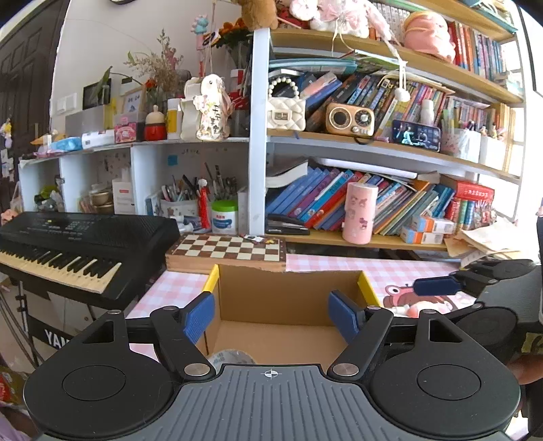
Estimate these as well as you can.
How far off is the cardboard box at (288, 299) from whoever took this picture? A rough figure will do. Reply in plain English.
It's about 40 cm away.
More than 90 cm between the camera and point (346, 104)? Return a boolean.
False
